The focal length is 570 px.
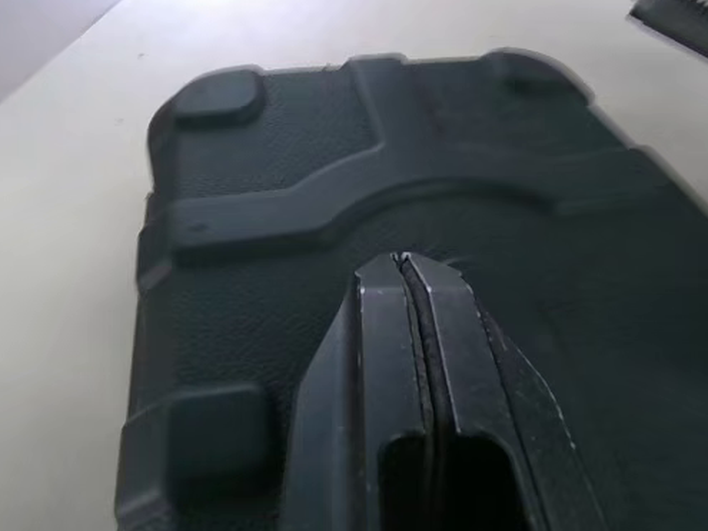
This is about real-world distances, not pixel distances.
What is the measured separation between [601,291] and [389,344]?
0.189ft

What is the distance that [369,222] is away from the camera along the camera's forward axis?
0.366 feet

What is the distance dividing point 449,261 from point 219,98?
0.220 ft

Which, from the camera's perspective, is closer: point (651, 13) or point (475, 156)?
point (475, 156)

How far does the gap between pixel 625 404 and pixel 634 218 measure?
0.152 feet

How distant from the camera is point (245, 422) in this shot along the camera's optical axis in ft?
0.27

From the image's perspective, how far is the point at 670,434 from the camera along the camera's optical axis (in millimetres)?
86

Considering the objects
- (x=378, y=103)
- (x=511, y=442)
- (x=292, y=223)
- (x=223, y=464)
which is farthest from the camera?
(x=378, y=103)

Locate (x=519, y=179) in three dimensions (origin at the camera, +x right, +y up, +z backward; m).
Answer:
(0.037, 0.019, -0.124)

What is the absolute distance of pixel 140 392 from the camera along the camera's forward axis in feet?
0.31

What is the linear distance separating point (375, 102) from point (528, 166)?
4.0 centimetres

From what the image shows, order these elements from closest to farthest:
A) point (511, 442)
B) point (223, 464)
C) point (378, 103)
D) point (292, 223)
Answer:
point (511, 442) < point (223, 464) < point (292, 223) < point (378, 103)

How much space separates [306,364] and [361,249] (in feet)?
0.09

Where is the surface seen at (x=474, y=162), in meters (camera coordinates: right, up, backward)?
(0.027, 0.023, -0.126)

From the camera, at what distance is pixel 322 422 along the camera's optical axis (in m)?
0.06

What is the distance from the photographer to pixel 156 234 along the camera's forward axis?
0.372 ft

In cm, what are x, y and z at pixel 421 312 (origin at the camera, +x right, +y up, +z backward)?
(0.9, -0.6, -7.3)

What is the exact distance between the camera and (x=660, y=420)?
8.8cm

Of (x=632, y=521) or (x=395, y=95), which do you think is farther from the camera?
(x=395, y=95)

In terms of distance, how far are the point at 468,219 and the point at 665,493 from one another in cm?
5.8

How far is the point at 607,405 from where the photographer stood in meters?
0.09

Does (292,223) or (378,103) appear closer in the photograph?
(292,223)

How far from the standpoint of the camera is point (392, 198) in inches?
4.57
